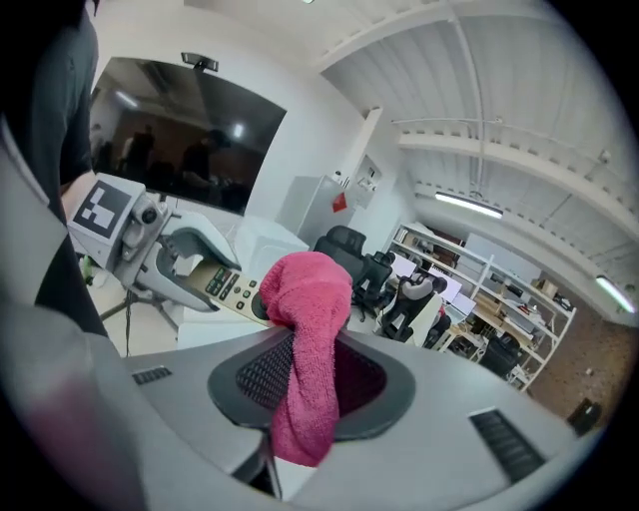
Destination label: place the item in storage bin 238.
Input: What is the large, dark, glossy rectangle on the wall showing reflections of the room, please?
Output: It is a large screen, such as a television, that appears to be switched off.
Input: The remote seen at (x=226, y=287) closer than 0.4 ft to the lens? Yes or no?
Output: no
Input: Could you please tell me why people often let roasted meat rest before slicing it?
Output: Resting helps the meat keep more of its juices when it is sliced.
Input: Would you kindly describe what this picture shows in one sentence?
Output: A wide-angle view of an office-like room shows a bunched pink cloth in front of the camera, a person at the left near a gripper holding a beige object with buttons, and desks, chairs and white shelves in the background.
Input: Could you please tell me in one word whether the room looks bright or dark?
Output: Bright
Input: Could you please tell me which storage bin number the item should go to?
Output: The item should go to storage bin 238.
